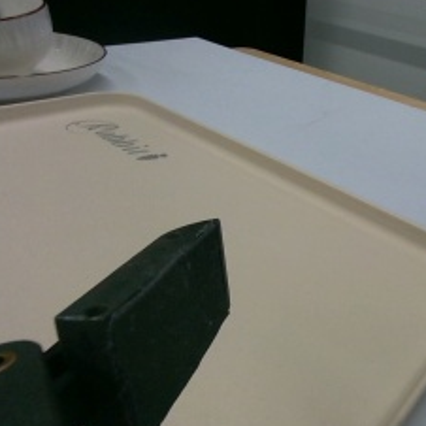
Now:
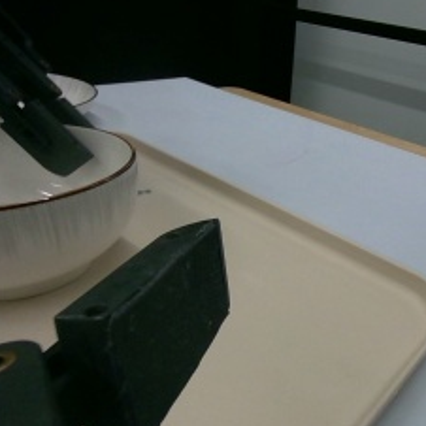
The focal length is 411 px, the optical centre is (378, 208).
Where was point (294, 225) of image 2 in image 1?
[319, 191]
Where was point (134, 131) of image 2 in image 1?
[146, 92]
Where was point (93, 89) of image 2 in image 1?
[102, 49]
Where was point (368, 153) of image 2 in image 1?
[390, 115]
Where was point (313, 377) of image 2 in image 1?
[348, 354]
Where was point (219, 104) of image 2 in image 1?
[232, 65]
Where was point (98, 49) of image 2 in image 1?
[105, 9]
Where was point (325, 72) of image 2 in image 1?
[338, 33]
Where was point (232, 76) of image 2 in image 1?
[243, 37]
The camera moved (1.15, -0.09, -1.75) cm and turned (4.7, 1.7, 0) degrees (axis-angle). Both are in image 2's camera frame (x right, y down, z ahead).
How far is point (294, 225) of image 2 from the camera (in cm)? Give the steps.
Match in image 1: (319, 191)
Lens distortion: small
With the camera's turn undone = (319, 191) rotated by (-4.7, -1.7, 0) degrees = (306, 225)
Shift in x = 306 - 294 = 12 px
Pixels from centre = 306 - 378 = -72 px
Depth = (focal length * move right - pixels from centre * move ahead) / shift = (411 * 1.15 - (-72) * (-1.75)) / 12 = (472.65 - 126) / 12 = 346.65 / 12 = 28.9 cm
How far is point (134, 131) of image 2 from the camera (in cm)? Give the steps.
Match in image 1: (146, 92)
Lens distortion: small
With the camera's turn undone = (146, 92) rotated by (-4.7, -1.7, 0) degrees = (134, 126)
Shift in y = 126 - 131 = -5 px, too small to triangulate
Depth: about 43.1 cm
